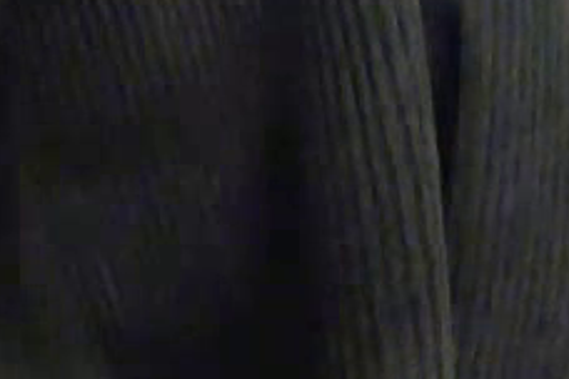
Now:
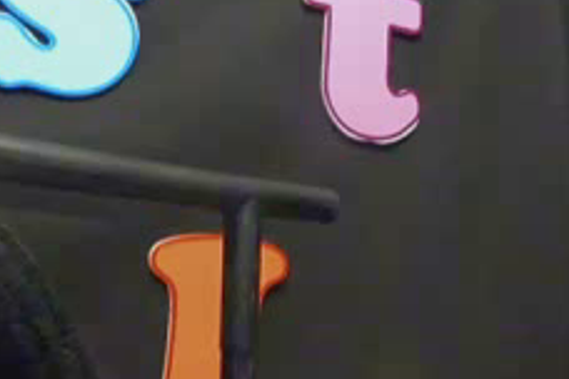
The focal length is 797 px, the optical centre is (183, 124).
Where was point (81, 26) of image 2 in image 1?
out of view
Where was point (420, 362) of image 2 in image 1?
out of view
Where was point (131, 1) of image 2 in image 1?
out of view
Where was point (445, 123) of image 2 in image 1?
out of view
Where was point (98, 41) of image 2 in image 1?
out of view
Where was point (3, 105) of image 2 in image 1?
out of view
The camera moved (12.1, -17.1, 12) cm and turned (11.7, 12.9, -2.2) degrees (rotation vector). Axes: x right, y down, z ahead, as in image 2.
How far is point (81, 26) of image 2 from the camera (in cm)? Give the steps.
Same point in image 1: out of view, so can't triangulate
Estimated depth ≈ 92.0 cm
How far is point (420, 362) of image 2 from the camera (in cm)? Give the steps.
Same point in image 1: out of view, so can't triangulate
Estimated depth ≈ 93.3 cm
